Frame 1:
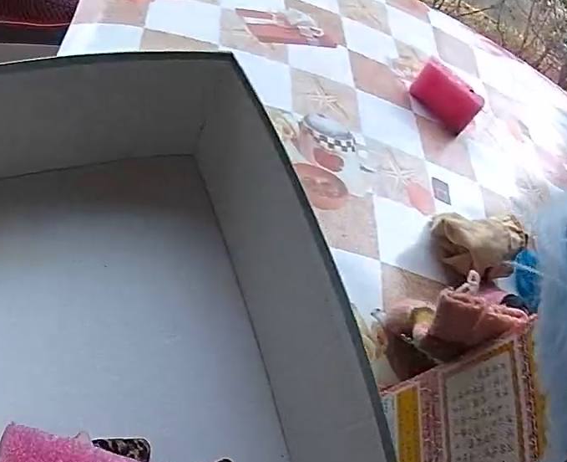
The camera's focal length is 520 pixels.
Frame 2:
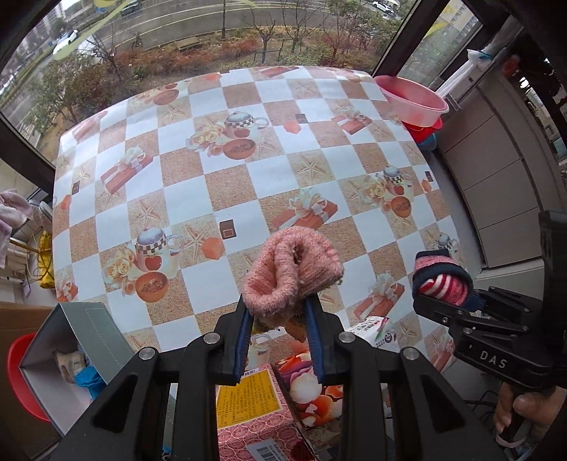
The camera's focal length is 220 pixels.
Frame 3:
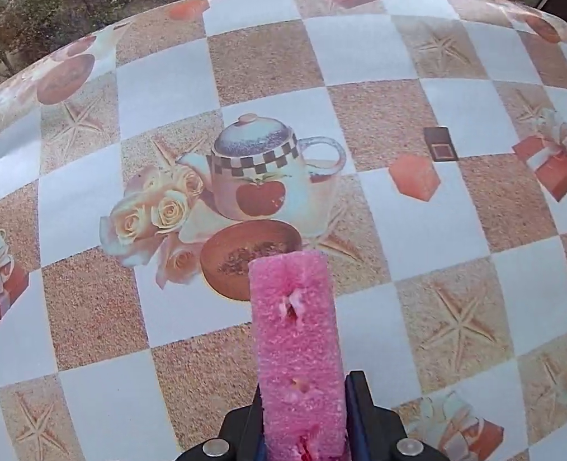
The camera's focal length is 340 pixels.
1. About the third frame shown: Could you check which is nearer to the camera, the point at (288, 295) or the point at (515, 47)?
point at (288, 295)
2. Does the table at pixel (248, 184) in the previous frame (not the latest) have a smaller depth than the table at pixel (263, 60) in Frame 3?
No
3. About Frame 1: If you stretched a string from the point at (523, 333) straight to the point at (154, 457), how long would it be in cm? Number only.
19.9
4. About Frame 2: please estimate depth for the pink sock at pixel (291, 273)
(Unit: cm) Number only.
9.7
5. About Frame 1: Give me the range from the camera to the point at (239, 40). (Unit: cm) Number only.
45.9
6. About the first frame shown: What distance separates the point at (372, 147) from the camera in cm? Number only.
44.8
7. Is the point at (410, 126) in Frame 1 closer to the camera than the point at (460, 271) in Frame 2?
No
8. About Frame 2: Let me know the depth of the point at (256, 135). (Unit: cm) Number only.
33.1
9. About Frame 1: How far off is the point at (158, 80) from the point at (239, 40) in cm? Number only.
19.8
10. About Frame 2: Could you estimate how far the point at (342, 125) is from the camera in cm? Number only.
36.9
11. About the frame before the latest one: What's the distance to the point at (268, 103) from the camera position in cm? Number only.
35.0
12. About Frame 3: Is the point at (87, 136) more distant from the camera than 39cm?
No
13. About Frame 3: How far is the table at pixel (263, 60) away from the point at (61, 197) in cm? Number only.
15.3
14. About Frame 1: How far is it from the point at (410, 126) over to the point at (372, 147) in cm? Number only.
7.0
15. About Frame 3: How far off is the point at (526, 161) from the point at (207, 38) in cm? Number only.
23.6
